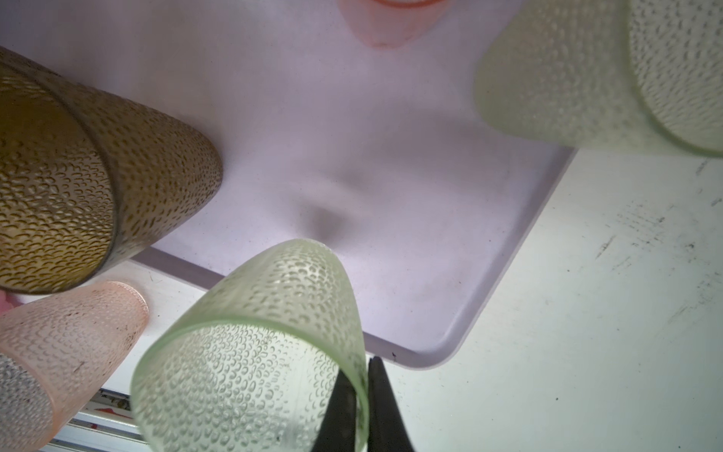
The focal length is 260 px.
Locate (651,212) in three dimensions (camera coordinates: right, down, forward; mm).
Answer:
(219, -10, 193)

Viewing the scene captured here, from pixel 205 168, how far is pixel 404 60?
0.439 ft

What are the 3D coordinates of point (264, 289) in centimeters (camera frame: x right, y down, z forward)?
(-3.1, 1.9, 8.2)

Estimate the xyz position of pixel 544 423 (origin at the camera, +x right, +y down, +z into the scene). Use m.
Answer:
(0.175, 0.176, 0.248)

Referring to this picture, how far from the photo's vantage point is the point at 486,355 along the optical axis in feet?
0.74

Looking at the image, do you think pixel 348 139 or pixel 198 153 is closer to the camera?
pixel 198 153

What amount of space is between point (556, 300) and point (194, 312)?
0.25 m

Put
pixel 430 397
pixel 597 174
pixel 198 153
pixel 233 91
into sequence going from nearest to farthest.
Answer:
pixel 198 153 < pixel 233 91 < pixel 597 174 < pixel 430 397

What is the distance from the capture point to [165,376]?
84 millimetres

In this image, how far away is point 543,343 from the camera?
223 mm

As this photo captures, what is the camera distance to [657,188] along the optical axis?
188 mm

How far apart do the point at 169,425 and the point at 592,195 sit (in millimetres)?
268

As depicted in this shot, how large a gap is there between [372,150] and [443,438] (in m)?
0.26

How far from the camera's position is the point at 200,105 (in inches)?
6.46

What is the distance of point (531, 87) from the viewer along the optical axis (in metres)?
0.11

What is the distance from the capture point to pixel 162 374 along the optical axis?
8.3 cm

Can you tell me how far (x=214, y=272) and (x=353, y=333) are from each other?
0.510ft

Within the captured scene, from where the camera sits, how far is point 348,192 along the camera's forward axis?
0.593 feet

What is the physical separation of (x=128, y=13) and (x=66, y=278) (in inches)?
5.84

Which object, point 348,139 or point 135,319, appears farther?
point 135,319

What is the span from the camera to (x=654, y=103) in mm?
67

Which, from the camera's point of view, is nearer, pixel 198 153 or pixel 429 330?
pixel 198 153

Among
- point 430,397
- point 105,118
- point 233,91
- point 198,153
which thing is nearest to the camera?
point 105,118
